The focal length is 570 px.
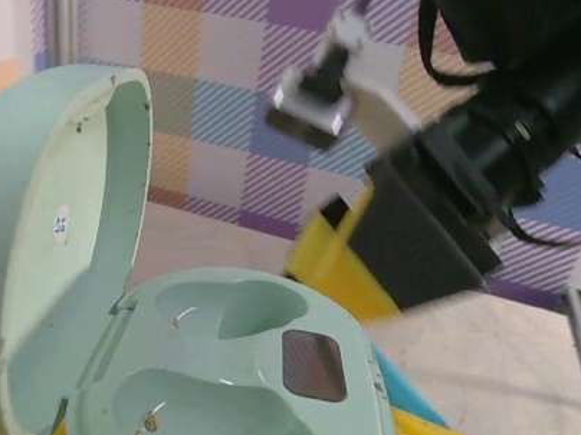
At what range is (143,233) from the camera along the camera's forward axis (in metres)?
0.694

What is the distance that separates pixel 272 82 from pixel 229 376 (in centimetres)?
70.9

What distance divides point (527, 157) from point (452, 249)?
0.088 metres

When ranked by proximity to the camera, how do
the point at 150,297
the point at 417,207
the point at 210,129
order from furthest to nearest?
the point at 210,129 → the point at 417,207 → the point at 150,297

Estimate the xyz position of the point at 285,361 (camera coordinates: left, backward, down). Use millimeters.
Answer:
(1, -75, 19)

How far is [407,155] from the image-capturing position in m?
0.226

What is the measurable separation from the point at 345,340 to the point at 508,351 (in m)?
0.572

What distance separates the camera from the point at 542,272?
749 millimetres

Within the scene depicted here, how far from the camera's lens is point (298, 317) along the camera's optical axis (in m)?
0.093

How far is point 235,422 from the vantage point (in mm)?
67

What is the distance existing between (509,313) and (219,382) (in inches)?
25.89

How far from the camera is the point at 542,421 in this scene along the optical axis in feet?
1.684

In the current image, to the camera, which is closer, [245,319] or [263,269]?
[245,319]

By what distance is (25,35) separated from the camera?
2.402ft

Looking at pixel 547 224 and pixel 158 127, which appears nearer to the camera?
pixel 547 224

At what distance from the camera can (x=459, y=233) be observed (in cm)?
22.5

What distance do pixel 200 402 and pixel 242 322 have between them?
0.093ft

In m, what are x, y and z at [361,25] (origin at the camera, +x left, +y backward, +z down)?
(-0.033, -0.277, -0.092)

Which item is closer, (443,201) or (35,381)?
(35,381)

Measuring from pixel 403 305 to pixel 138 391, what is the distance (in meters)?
0.165

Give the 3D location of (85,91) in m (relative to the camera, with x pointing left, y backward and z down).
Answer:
(0.022, -0.060, -0.014)

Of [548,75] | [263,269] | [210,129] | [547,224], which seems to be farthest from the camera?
[210,129]

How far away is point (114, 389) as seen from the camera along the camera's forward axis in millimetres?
64
